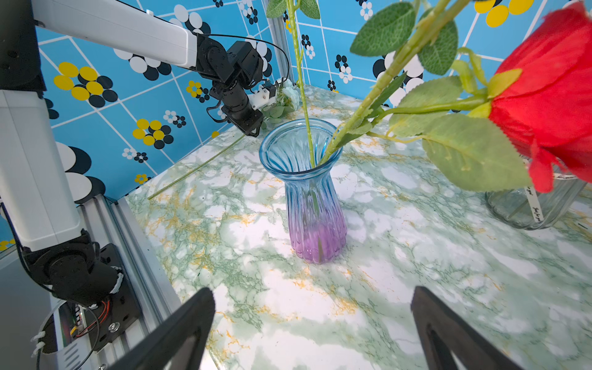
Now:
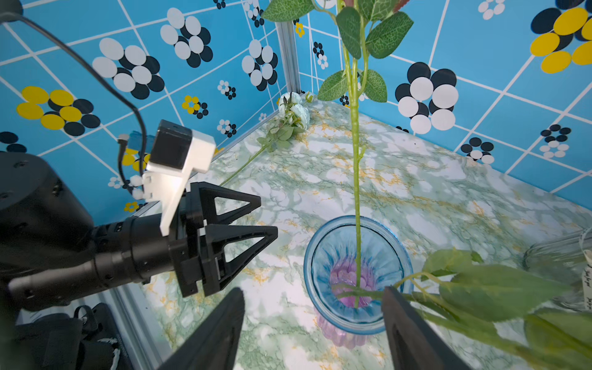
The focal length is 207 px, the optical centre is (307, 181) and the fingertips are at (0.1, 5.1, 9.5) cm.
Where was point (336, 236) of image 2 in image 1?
[293, 135]
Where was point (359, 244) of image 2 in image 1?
[311, 140]
